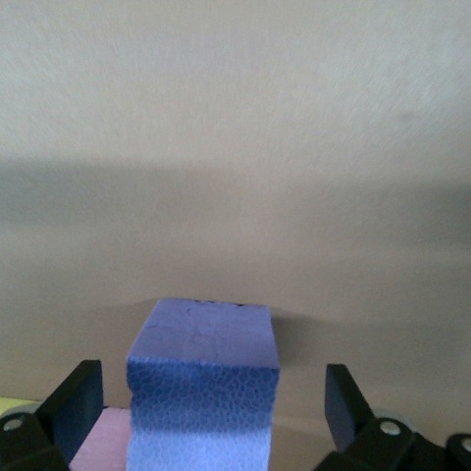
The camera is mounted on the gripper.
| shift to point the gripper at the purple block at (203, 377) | 0.3 cm left, 1.1 cm up |
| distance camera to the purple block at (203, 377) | 14.5 cm |
